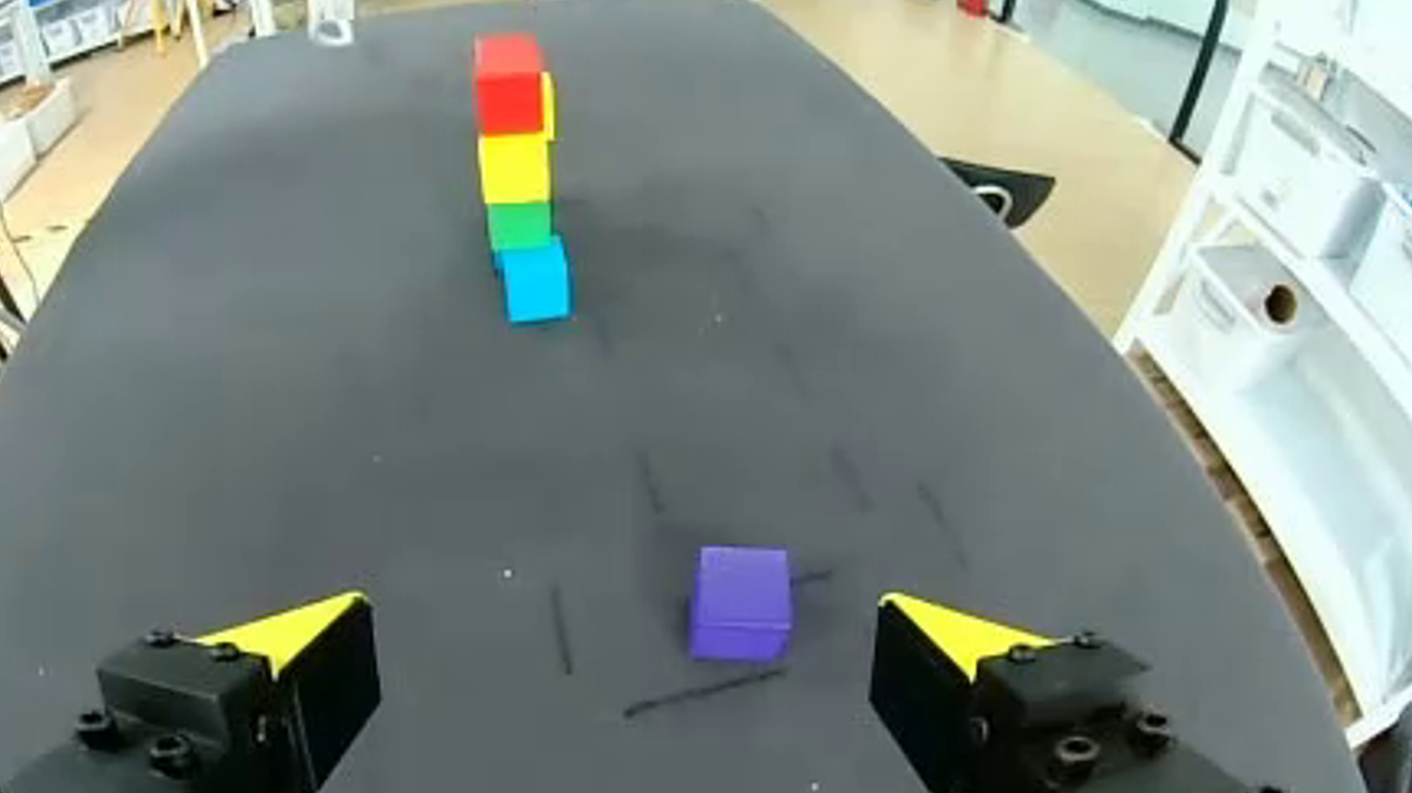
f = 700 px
> Tell me if the purple cube near x=742, y=584 would slide into a 0.8 inches opening without touching the sides.
[A] Yes
[B] No
[B]
